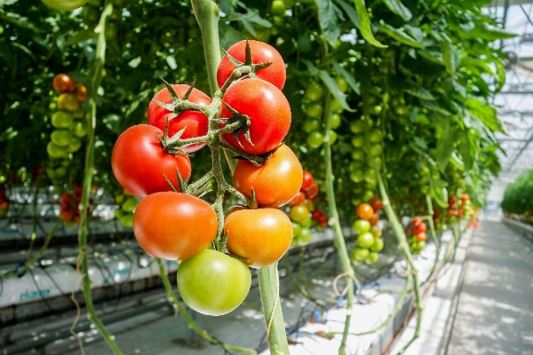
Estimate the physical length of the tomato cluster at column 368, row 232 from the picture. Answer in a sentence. It comes to about 0.194 m.
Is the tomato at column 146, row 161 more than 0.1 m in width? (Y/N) N
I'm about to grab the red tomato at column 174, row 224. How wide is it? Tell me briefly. Roughly 0.064 m.
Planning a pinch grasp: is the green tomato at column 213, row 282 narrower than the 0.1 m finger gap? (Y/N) Y
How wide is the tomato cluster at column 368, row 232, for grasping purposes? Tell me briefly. 0.083 m or so.
